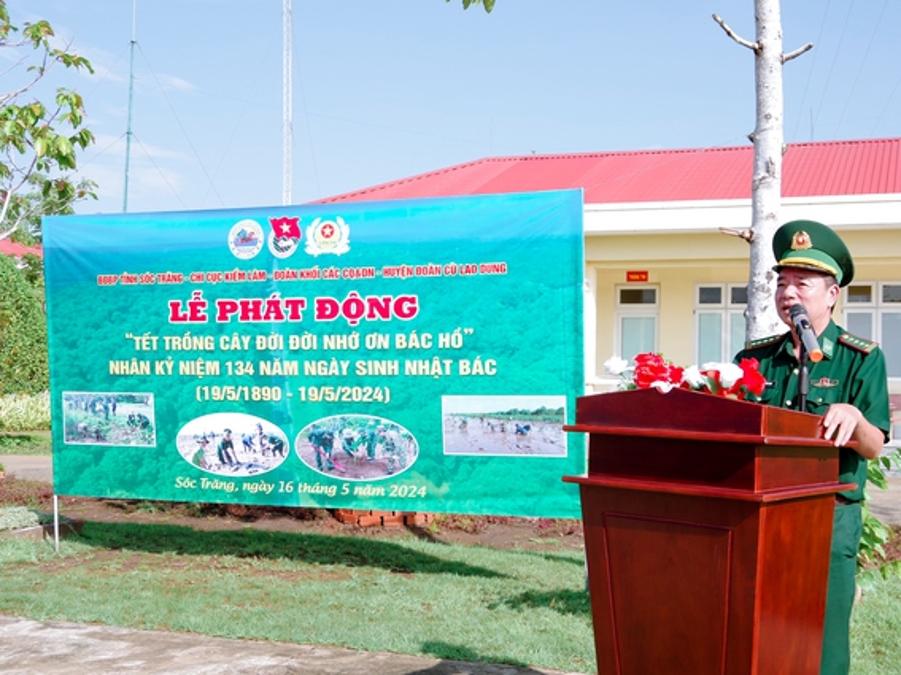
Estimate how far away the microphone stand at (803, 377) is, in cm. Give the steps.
Edge pixels: (804, 345), (802, 411)
Actual size across the line of sight ≈ 17.6 cm
Size in pixels = √((804 - 802)² + (411 - 345)²) = 66 px
Focal length ≈ 990 px
Distance = focal length · actual size / size in pixels = 990 · 17.6 / 66 = 264.0 cm
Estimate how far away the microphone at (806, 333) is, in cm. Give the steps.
Edge pixels: (794, 304), (818, 361)
Actual size across the line of sight ≈ 15.7 cm
Size in pixels = √((818 - 794)² + (361 - 304)²) = 62 px
Distance = focal length · actual size / size in pixels = 990 · 15.7 / 62 = 250.7 cm
